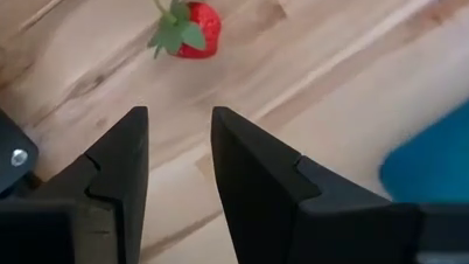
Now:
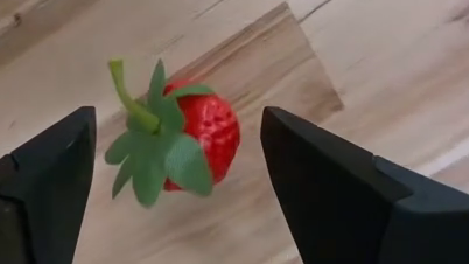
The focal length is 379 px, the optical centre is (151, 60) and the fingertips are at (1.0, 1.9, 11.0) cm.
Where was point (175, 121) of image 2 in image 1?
[185, 16]
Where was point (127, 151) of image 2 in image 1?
[160, 39]
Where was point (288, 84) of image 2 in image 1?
[251, 3]
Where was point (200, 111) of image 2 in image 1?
[199, 11]
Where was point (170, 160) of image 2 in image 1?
[185, 37]
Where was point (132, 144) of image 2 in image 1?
[163, 36]
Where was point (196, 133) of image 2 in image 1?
[197, 21]
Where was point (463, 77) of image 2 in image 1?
out of view
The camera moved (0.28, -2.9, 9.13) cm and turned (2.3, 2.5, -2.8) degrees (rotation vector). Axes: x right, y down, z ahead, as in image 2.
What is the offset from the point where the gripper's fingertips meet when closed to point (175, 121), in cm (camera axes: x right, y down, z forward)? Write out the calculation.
Same point in image 1: (185, 16)
Lens distortion: small
With the camera's turn undone = (185, 16) rotated by (-2.3, -2.5, 2.8) degrees = (170, 33)
Shift in y = 33 − 121 = -88 px
Pixels from centre = 33 − 60 = -27 px
Depth = (focal length × move down − pixels from centre × move ahead) ÷ shift = (379 × (-2.9) − (-27) × 9.13) ÷ (-88) = (-1099.1 − (-246.51)) ÷ (-88) = -852.59 ÷ (-88) = 9.7 cm
Right of the camera = (x − centre x) × depth ÷ focal length = (175 − 151) × 9.7 ÷ 379 = 0.6 cm
Down from the camera = (y − centre y) × depth ÷ focal length = (121 − 60) × 9.7 ÷ 379 = 1.6 cm
Offset = (right, down, depth) − fingertips = (0.6, 1.6, 9.7) − (1.0, 1.9, 11.0) = (-0.4, -0.3, -1.3) cm
If I closed now, would that point be between the fingertips? yes
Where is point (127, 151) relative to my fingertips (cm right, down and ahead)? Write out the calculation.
Same point in image 1: (160, 39)
Lens distortion: small
With the camera's turn undone = (160, 39) rotated by (-2.3, -2.5, 2.8) degrees = (144, 54)
Shift in y = 54 − 151 = -97 px
Pixels from centre = 54 − 60 = -6 px
Depth = (focal length × move down − pixels from centre × move ahead) ÷ shift = (379 × (-2.9) − (-6) × 9.13) ÷ (-97) = (-1099.1 − (-54.78)) ÷ (-97) = -1044.32 ÷ (-97) = 10.8 cm
Right of the camera = (x − centre x) × depth ÷ focal length = (127 − 151) × 10.8 ÷ 379 = -0.7 cm
Down from the camera = (y − centre y) × depth ÷ focal length = (151 − 60) × 10.8 ÷ 379 = 2.6 cm
Offset = (right, down, depth) − fingertips = (-0.7, 2.6, 10.8) − (1.0, 1.9, 11.0) = (-1.7, 0.7, -0.2) cm
If I closed now, would that point be between the fingertips? yes
